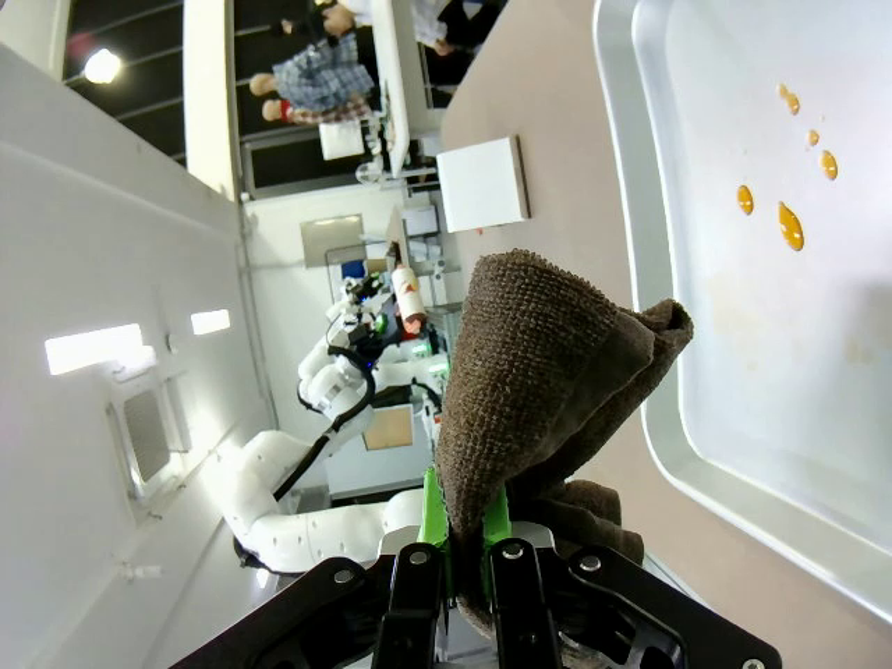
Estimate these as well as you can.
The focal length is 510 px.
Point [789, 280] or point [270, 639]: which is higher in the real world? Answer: point [270, 639]
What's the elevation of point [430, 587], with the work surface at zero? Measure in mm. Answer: 211
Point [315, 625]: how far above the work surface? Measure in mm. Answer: 234
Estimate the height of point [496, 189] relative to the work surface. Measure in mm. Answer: 35
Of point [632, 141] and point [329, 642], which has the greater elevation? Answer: point [329, 642]
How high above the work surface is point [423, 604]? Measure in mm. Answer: 213
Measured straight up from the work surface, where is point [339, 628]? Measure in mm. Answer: 231
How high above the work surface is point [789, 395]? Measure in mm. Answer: 0
